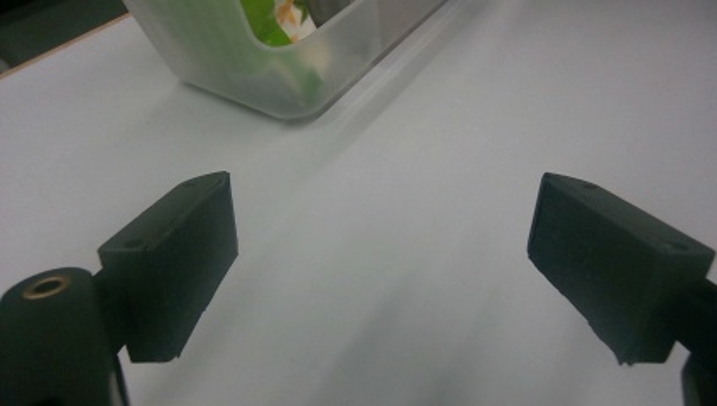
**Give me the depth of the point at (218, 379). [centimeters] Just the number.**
13.0

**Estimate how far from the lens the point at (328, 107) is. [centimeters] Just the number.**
22.5

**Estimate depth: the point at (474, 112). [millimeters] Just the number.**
208

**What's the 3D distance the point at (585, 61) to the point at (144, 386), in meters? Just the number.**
0.286

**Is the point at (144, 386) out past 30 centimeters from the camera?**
no

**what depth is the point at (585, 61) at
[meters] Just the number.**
0.229

